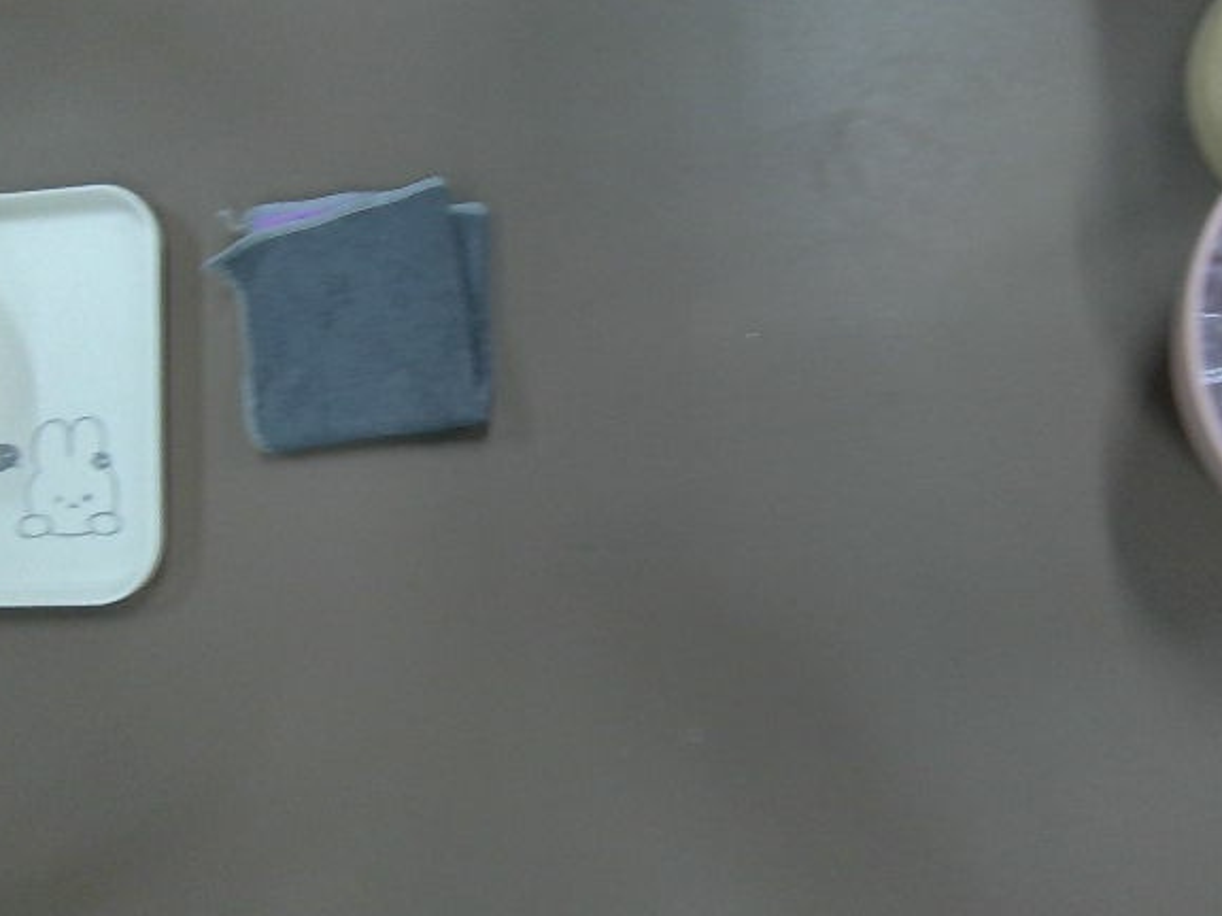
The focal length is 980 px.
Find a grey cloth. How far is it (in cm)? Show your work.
Position in the image: (360, 287)
Edges: (341, 196), (380, 437)
Span in pixels = √((380 - 341)² + (437 - 196)²) = 244 px
Physical span ≈ 13.1 cm
Distance from the camera = focal length × physical span / span in pixels = 980 × 13.1 / 244 = 52.6 cm
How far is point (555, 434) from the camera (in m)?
0.492
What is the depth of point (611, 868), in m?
0.471
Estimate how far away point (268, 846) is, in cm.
50.0
